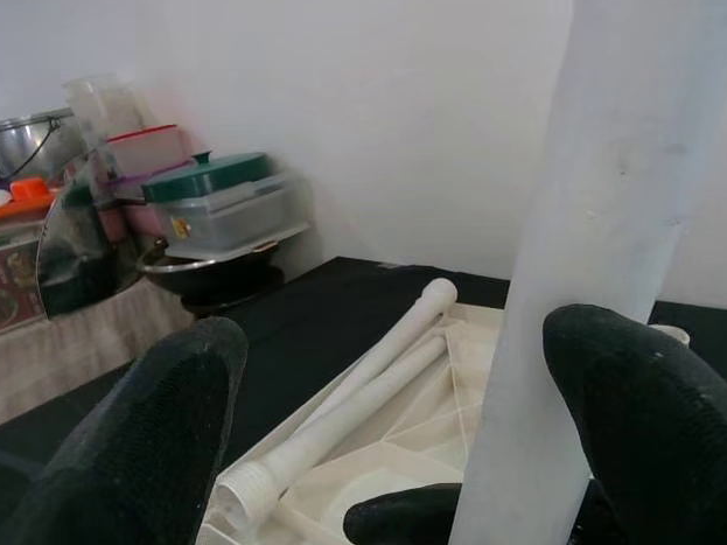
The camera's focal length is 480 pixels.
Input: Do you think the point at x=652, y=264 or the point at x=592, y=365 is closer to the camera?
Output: The point at x=592, y=365.
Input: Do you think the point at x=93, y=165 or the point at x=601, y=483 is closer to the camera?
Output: The point at x=601, y=483.
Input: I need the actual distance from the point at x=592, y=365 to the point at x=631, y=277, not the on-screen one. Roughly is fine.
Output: 3 cm.
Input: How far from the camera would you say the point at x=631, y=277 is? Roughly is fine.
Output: 10 cm.
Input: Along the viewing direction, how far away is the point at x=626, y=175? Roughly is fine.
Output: 10 cm.
